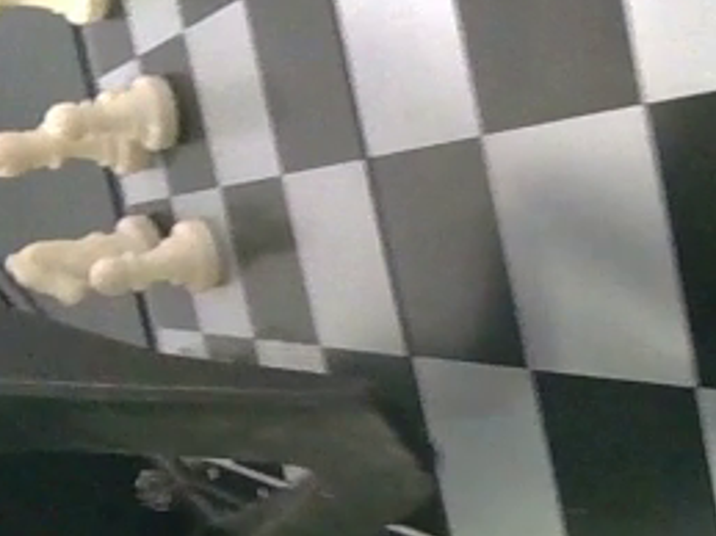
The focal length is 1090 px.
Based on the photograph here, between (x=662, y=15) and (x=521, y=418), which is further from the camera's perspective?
(x=521, y=418)

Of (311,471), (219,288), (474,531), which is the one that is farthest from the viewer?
(219,288)

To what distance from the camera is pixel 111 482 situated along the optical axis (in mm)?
170

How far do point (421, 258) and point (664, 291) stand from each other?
52 mm

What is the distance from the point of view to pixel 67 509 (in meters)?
0.163

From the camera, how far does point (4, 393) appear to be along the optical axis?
146mm

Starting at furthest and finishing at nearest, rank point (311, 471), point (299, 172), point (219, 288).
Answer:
point (219, 288) → point (299, 172) → point (311, 471)

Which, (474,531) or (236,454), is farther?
(474,531)

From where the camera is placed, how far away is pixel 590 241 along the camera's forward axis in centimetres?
12.5

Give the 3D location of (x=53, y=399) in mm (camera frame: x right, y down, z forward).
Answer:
(-37, 16, 144)

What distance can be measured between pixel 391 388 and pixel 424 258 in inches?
1.14

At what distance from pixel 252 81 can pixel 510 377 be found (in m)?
0.080

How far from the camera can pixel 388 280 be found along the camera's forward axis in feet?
0.564

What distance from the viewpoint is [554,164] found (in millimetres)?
128

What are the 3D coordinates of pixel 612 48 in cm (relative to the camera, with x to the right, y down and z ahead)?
(2.7, -2.4, 11.4)

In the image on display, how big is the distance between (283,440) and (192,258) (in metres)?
0.106

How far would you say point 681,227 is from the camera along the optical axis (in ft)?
0.365

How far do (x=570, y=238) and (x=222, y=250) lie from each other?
0.379 feet

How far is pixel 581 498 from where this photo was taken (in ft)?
0.456

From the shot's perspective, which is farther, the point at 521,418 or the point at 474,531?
the point at 474,531

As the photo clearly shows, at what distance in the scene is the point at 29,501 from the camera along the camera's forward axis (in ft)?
0.526

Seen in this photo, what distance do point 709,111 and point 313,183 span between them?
9.3cm

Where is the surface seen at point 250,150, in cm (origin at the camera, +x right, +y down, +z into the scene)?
(-1.9, -2.2, 20.8)
